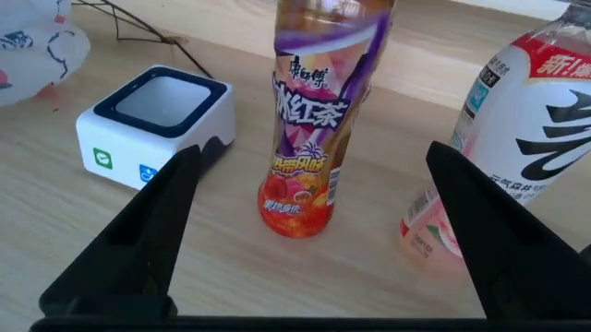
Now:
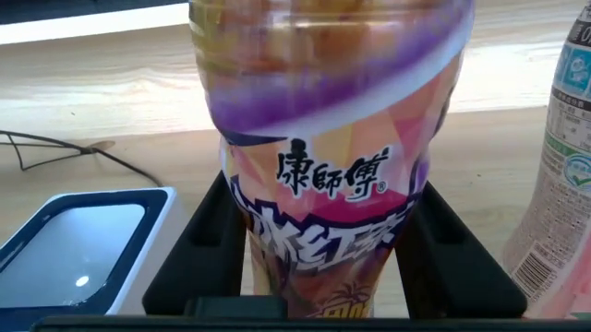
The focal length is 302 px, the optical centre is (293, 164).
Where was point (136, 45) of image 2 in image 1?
out of view
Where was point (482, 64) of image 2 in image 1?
hidden
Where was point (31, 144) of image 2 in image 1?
[127, 20]
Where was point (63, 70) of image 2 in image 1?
out of view
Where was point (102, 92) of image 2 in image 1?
out of view
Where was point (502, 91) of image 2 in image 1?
hidden
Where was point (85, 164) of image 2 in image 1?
[164, 51]
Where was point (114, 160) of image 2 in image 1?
[186, 55]
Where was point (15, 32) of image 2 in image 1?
out of view
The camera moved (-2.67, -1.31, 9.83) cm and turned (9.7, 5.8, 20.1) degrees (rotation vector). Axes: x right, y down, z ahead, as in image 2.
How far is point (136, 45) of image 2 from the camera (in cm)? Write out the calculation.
Same point in image 1: out of view, so can't triangulate
Depth by eye ≈ 43.0 cm
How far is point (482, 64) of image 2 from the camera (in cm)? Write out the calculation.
Same point in image 1: hidden, so can't triangulate
Depth by eye ≈ 38.9 cm
